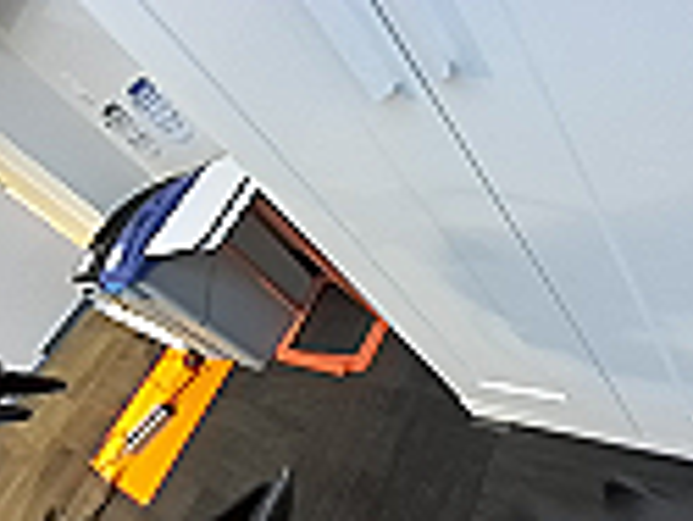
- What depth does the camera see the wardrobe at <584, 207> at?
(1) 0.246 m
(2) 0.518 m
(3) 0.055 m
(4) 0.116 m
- 2
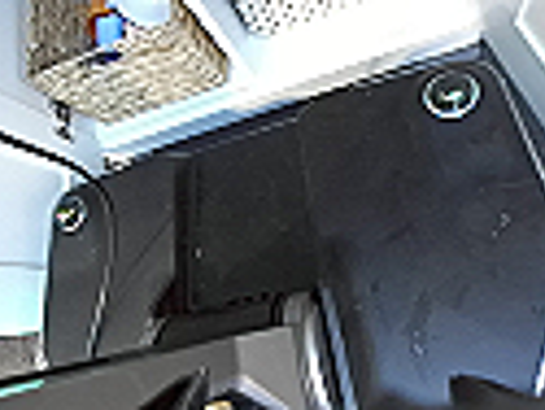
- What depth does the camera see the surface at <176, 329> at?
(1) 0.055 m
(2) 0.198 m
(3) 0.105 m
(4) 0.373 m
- 4
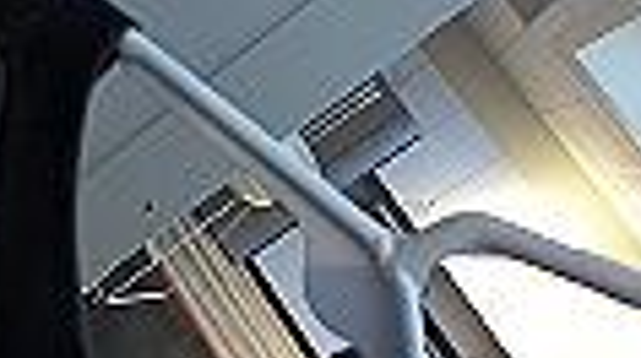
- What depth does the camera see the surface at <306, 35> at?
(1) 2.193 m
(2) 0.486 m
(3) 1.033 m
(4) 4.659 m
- 2
